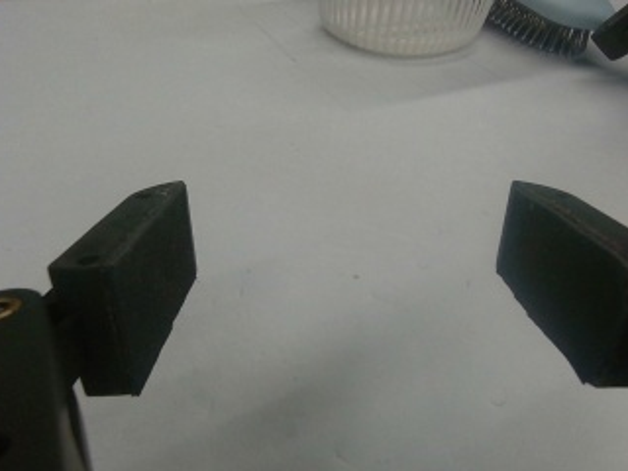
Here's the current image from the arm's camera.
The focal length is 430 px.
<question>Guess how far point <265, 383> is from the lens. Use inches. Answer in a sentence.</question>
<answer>From the viewpoint of this photo, point <265, 383> is 5.0 in away.</answer>
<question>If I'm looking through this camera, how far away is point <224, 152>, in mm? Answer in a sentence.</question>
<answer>Seen from the camera, point <224, 152> lies at a depth of 206 mm.</answer>
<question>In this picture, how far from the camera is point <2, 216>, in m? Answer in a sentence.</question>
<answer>From the viewpoint of this photo, point <2, 216> is 0.165 m away.</answer>
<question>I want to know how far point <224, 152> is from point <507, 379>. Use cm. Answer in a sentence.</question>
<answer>Point <507, 379> lies at a distance from point <224, 152> of about 15.3 cm.</answer>
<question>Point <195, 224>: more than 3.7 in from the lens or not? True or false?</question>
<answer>True.</answer>
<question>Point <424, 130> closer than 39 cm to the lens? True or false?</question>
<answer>True.</answer>
